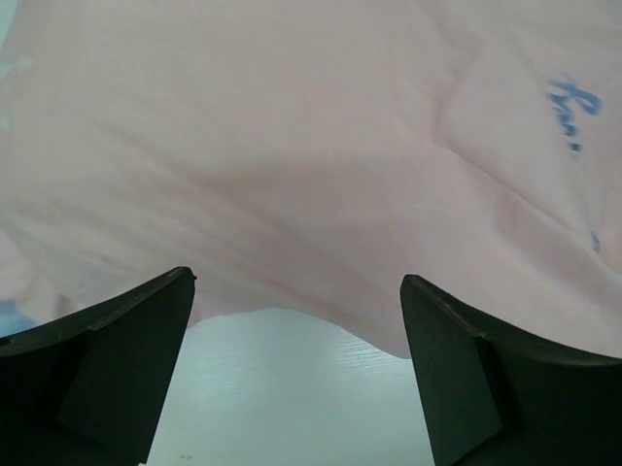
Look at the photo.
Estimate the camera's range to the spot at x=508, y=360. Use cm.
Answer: 6.9
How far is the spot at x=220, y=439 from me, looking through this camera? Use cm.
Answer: 34.2
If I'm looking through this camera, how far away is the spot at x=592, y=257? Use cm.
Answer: 30.2
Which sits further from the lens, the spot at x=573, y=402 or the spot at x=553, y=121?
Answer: spot at x=553, y=121
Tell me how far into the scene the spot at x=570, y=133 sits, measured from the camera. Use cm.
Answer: 29.7
